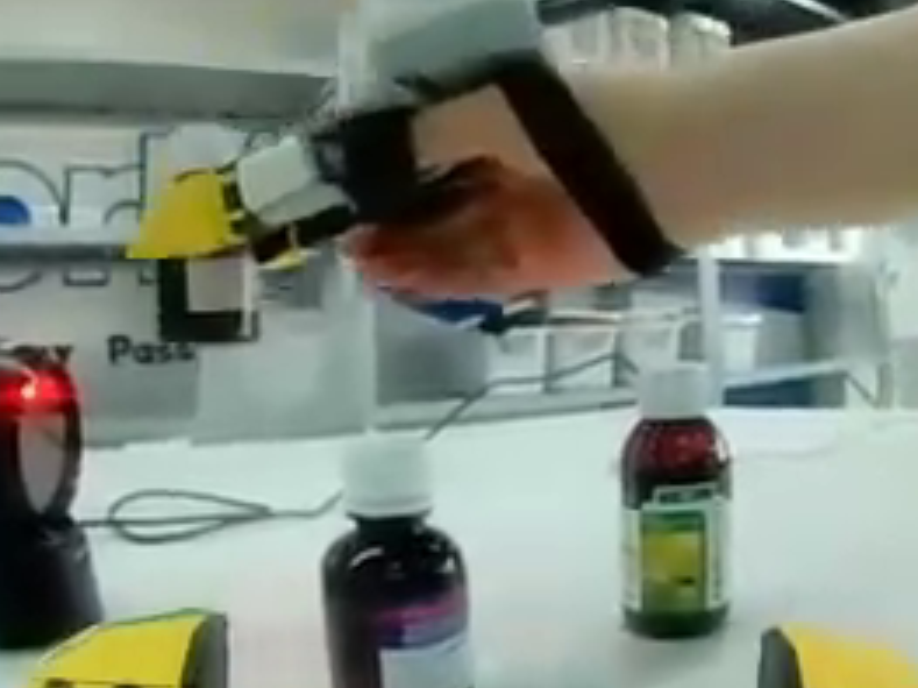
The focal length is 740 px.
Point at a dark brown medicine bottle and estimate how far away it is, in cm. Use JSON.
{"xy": [396, 595], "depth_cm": 21.2}
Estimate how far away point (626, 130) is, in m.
0.232
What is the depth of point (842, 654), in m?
0.089
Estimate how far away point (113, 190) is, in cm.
152.4
